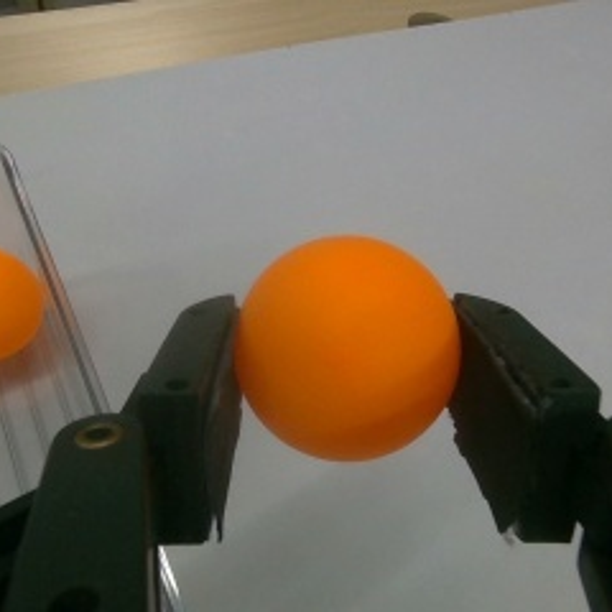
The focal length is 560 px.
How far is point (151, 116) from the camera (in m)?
0.291
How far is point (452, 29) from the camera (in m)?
0.391
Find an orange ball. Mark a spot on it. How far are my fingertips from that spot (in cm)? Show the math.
Where the fingertips would meet: at (338, 343), depth ~ 11.4 cm
Orange ball: at (348, 330), depth ~ 7.3 cm
Forward = object depth - fingertip depth = 7.3 - 11.4 = -4.1 cm
Right of the fingertips ~ -0.2 cm
Down from the fingertips ~ -0.4 cm
Distance = sqrt(forward**2 + right**2 + down**2) = sqrt((-4.1)**2 + (-0.2)**2 + (-0.4)**2) = 4.1 cm
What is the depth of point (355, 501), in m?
0.203
